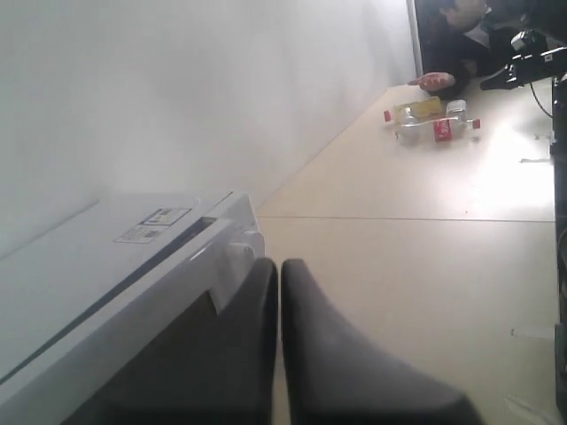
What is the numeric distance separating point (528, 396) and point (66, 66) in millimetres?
793

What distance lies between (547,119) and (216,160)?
0.955m

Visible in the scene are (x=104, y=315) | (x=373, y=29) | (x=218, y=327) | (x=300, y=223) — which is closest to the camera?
(x=218, y=327)

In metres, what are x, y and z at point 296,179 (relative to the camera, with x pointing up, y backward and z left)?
(0.042, -1.356, -0.045)

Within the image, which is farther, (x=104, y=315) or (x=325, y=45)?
(x=325, y=45)

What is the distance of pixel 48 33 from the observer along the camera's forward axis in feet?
2.227

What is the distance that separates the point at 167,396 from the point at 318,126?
140.6cm

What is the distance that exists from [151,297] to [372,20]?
5.368 ft

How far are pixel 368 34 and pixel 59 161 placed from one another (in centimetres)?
140.6

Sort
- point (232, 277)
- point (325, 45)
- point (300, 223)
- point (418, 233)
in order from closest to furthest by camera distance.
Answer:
point (232, 277) < point (418, 233) < point (300, 223) < point (325, 45)

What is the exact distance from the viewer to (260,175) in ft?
3.835

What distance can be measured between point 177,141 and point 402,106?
94.4cm

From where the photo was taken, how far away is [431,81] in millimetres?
1741

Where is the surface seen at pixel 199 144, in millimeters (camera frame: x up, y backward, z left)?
(107, -966, 182)

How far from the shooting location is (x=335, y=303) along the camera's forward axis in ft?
2.484

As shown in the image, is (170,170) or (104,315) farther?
(170,170)

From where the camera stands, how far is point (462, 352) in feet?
1.954

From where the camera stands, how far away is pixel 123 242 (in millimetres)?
570

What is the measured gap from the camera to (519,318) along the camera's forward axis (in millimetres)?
625

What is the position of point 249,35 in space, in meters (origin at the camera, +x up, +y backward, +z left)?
(0.396, -1.104, 0.082)

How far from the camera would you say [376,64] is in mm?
1850

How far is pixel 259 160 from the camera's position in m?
1.159

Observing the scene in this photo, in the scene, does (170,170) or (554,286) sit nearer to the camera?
(554,286)
